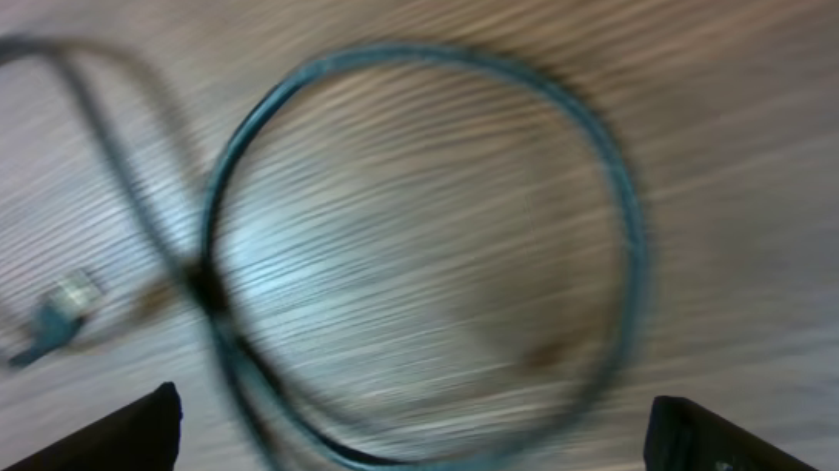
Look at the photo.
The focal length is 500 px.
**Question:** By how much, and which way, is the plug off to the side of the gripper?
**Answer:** 136 mm left

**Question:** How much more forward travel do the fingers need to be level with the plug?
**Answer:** 92 mm

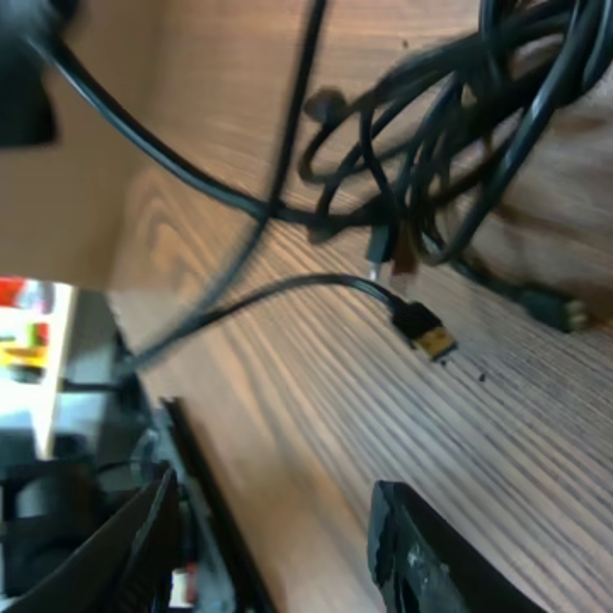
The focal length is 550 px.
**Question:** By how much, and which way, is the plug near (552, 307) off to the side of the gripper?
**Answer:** 100 mm right

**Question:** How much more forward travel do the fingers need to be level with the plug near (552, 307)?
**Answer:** 114 mm

